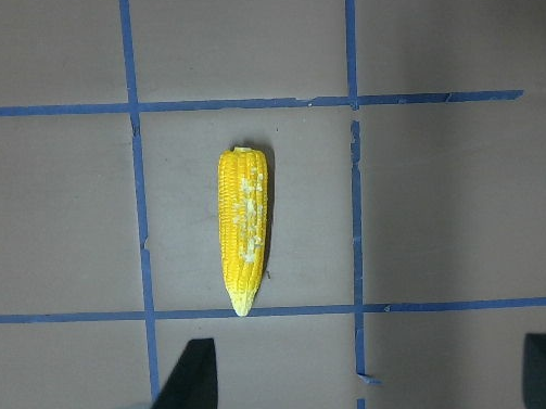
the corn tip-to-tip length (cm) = 18
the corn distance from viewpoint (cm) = 51
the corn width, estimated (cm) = 5
